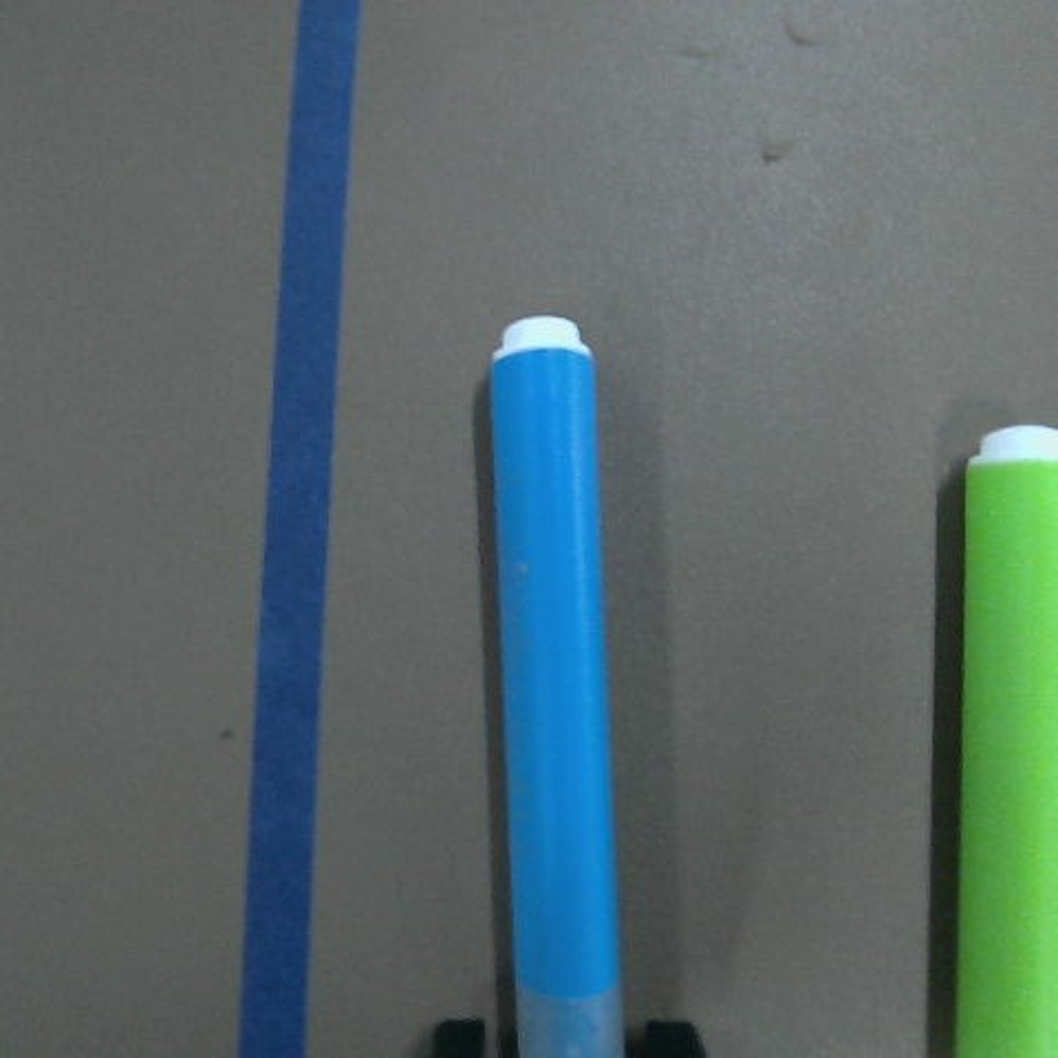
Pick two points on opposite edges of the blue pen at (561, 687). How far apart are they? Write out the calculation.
Physical size ≈ 1.4 cm
Opposite edges: (505, 690), (604, 686)
Size in pixels = sqrt((604 - 505)^2 + (690 - 686)^2) = 99 px
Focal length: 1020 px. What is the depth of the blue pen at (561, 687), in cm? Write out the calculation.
Distance from the camera = focal length * physical size / size in pixels = 1020 * 1.4 / 99 = 14.4 cm
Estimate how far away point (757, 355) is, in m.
0.165
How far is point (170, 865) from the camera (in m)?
0.156
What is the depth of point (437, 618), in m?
0.160
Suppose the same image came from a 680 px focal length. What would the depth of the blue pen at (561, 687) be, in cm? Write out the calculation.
Distance from the camera = focal length * physical size / size in pixels = 680 * 1.4 / 99 = 9.6 cm
